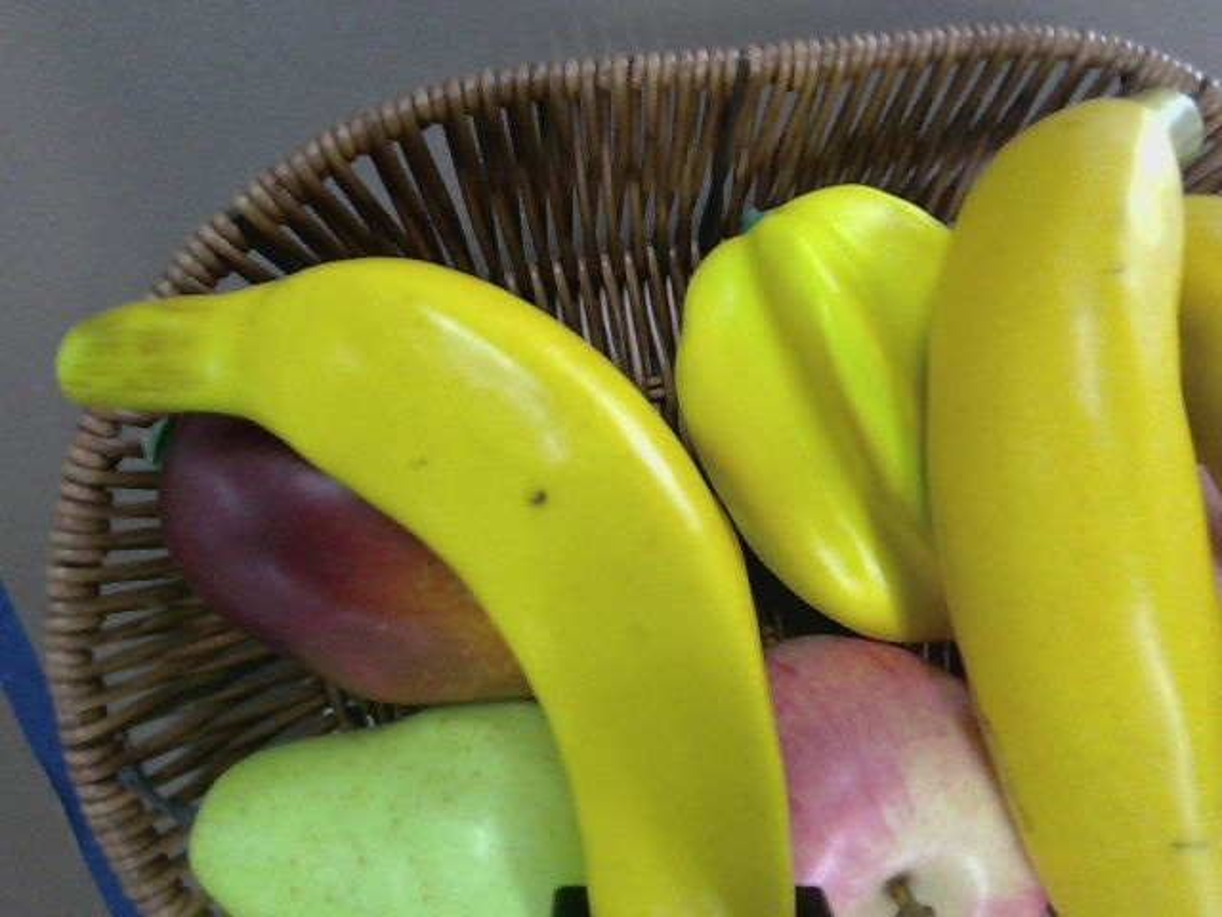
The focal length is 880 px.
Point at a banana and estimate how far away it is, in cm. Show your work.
Location: (451, 402)
Opposite edges: (247, 289), (786, 817)
Apparent size = sqrt((786 - 247)**2 + (817 - 289)**2) = 755 px
Real size ~ 10.9 cm
Distance from the camera = focal length * real size / apparent size = 880 * 10.9 / 755 = 12.7 cm
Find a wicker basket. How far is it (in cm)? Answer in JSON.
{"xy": [575, 182], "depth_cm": 19.0}
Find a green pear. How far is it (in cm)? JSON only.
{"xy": [434, 812], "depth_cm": 16.1}
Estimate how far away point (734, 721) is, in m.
0.117
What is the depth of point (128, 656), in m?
0.178
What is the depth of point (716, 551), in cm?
12.0
